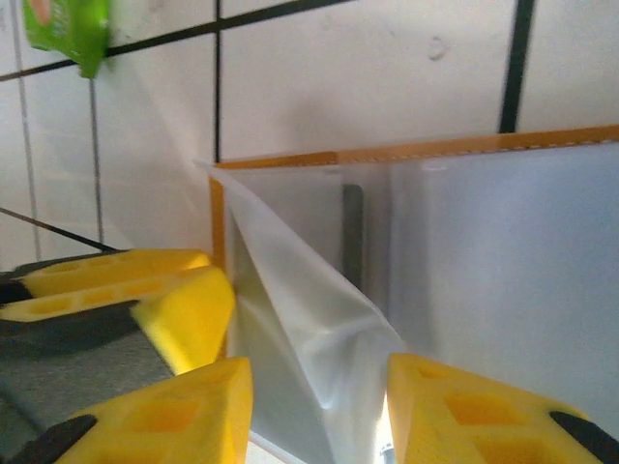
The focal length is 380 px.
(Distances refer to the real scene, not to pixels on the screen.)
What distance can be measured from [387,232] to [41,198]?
261 mm

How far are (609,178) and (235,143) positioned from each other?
0.110 m

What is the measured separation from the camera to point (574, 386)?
0.256 ft

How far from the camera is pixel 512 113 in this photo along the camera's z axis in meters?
0.085

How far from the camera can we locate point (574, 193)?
0.075 metres

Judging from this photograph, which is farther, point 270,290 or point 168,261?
point 168,261

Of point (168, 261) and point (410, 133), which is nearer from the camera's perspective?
point (410, 133)

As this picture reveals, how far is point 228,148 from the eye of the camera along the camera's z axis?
0.464 ft

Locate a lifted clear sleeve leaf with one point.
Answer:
[300,319]

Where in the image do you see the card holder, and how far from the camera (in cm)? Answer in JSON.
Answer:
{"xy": [387, 155], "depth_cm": 10.3}

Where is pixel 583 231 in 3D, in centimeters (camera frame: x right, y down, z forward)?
(5.4, -0.1, 7.4)

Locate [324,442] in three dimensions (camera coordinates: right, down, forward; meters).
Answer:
(0.005, 0.066, 0.122)

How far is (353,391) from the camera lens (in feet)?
0.354

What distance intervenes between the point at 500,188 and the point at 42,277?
14.7cm

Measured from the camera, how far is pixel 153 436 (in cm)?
5.9

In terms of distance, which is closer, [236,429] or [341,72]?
[236,429]

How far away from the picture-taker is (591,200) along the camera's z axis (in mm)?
73

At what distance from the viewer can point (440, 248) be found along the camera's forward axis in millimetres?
91

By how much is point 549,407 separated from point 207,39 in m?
0.149
